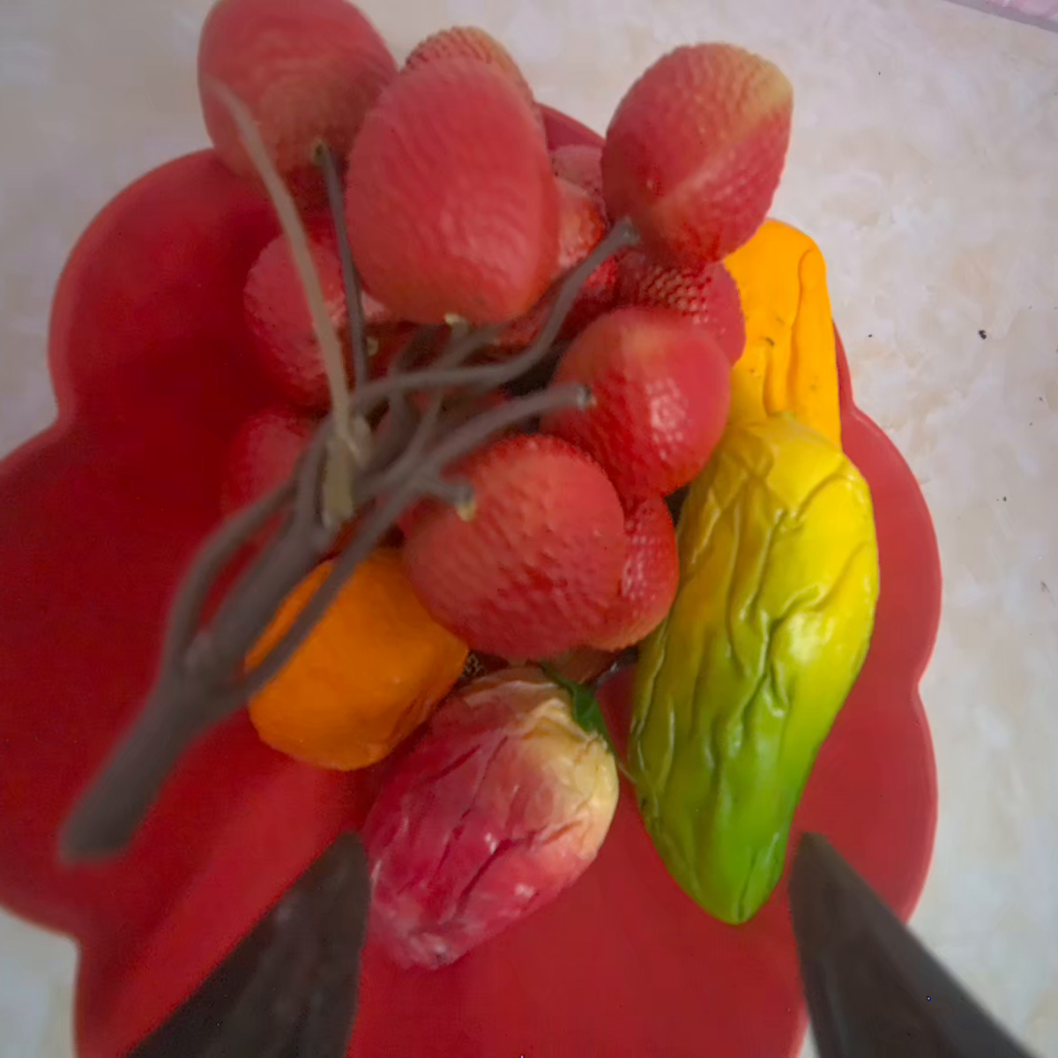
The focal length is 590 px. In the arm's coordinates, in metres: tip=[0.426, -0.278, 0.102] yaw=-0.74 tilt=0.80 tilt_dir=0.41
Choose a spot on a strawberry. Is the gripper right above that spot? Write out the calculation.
Strawberry: pixel (491, 805)
Where the gripper would land: (493, 818)
Error right in the picture ≈ -0.001 m
Error up in the picture ≈ 0.002 m
Picture right, in the arm's axes = (cos(yaw), sin(yaw)) = (cos(-0.74), sin(-0.74)) = (0.738, -0.674)
Picture up, in the arm's axes = (-sin(yaw), cos(yaw)) = (0.674, 0.738)
Move = error right · picture right + error up · picture up = -0.001 · (0.738, -0.674) + 0.002 · (0.674, 0.738) = (0.001, 0.002) m
Target = tip + move = (0.426, -0.278) + (0.001, 0.002) = (0.427, -0.276) m
Distance to move = √(0.001² + 0.002²) = 0.002 m
Lined up (within 0.02 m)? 0.002 < 0.02, so yes
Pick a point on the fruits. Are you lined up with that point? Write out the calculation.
Fruits: pixel (519, 549)
Where the gripper would land: (493, 818)
Error right in the picture ≈ -0.011 m, after correcting for the viewing angle (in raw pixels, the point is right of the landing spot)
Error up in the picture ≈ 0.047 m
Picture right, in the arm's axes = (cos(yaw), sin(yaw)) = (cos(-0.74), sin(-0.74)) = (0.738, -0.674)
Picture up, in the arm's axes = (-sin(yaw), cos(yaw)) = (0.674, 0.738)
Move = error right · picture right + error up · picture up = -0.011 · (0.738, -0.674) + 0.047 · (0.674, 0.738) = (0.024, 0.042) m
Target = tip + move = (0.426, -0.278) + (0.024, 0.042) = (0.450, -0.236) m
Distance to move = √(0.024² + 0.042²) = 0.048 m
Lined up (within 0.02 m)? 0.048 ≥ 0.02, so no
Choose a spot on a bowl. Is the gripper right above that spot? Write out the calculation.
Bowl: pixel (24, 642)
Where the gripper would land: (493, 818)
Error right in the picture ≈ -0.091 m
Error up in the picture ≈ 0.035 m
Picture right, in the arm's axes = (cos(yaw), sin(yaw)) = (cos(-0.74), sin(-0.74)) = (0.738, -0.674)
Picture up, in the arm's axes = (-sin(yaw), cos(yaw)) = (0.674, 0.738)
Move = error right · picture right + error up · picture up = -0.091 · (0.738, -0.674) + 0.035 · (0.674, 0.738) = (-0.044, 0.087) m
Target = tip + move = (0.426, -0.278) + (-0.044, 0.087) = (0.382, -0.191) m
Distance to move = √((-0.044)² + 0.087²) = 0.097 m
Lined up (within 0.02 m)? 0.097 ≥ 0.02, so no
